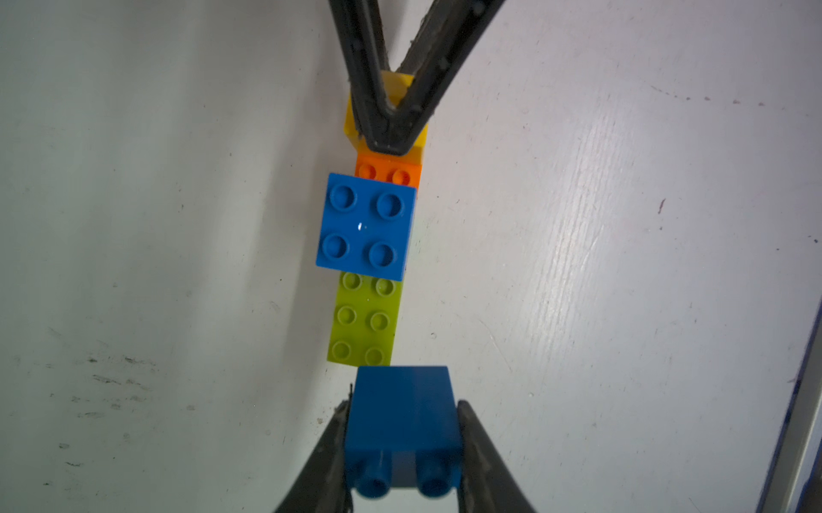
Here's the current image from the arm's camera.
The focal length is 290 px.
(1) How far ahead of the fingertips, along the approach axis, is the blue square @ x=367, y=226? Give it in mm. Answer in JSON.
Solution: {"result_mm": 45}
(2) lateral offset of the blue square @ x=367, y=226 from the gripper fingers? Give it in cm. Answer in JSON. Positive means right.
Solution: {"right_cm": -1.6}
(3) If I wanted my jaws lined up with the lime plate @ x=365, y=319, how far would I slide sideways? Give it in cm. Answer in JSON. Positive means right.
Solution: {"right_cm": -2.0}
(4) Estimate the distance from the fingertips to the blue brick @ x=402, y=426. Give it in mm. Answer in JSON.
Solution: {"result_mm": 18}
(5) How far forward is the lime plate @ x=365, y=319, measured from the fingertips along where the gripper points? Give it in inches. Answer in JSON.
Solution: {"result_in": 1.9}
